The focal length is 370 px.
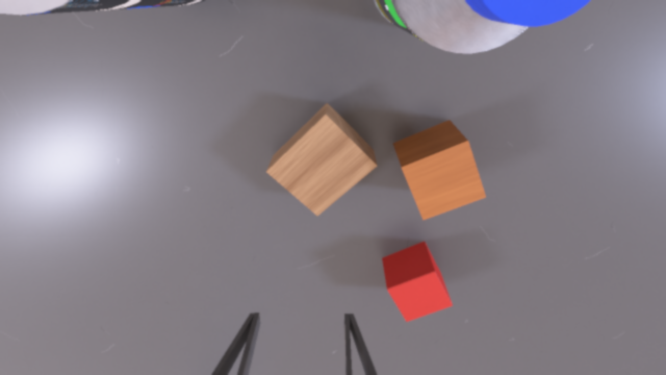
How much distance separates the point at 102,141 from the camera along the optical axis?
0.237 metres

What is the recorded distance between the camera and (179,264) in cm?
28.2

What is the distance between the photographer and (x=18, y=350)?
0.330m

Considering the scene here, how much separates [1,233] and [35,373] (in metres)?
0.160

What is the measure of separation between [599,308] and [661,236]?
7.3 cm

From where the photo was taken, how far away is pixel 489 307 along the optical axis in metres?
0.297

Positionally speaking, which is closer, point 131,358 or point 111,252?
point 111,252

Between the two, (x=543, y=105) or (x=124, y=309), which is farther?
(x=124, y=309)

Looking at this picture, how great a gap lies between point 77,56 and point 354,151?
0.168 metres

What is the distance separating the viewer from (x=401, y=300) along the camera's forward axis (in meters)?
0.250

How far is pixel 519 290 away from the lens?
0.288 m

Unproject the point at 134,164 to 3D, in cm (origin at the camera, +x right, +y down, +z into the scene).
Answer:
(-13.1, -1.5, 24.4)

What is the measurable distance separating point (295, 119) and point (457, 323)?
0.214 m

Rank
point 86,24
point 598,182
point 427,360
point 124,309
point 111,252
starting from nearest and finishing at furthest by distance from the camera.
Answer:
point 86,24 → point 598,182 → point 111,252 → point 124,309 → point 427,360

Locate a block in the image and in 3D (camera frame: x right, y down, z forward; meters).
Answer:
(322,160), at (-0.006, -0.015, 0.213)

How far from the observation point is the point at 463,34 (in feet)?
0.351

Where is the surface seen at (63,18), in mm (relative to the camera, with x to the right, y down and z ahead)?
(-148, -93, 204)

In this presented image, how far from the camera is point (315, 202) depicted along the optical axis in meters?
0.226
